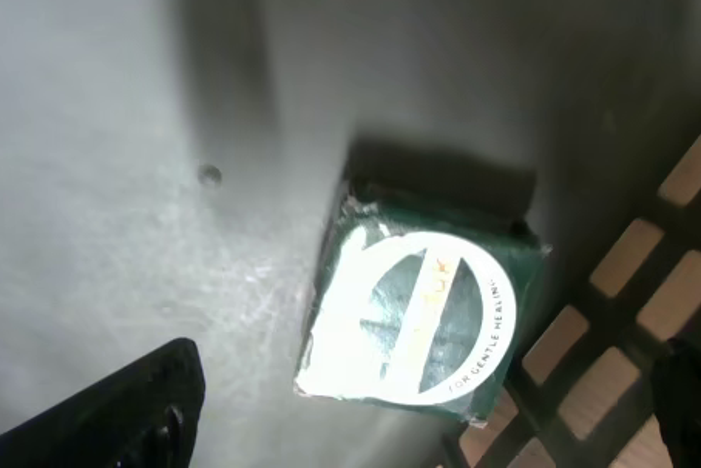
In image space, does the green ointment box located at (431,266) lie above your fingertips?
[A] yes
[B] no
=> [A] yes
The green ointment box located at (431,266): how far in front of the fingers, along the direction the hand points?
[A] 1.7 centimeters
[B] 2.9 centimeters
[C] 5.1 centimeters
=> [C] 5.1 centimeters
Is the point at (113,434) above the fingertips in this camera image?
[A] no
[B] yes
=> [A] no
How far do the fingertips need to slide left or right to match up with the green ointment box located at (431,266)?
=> 0.3 centimeters to the right
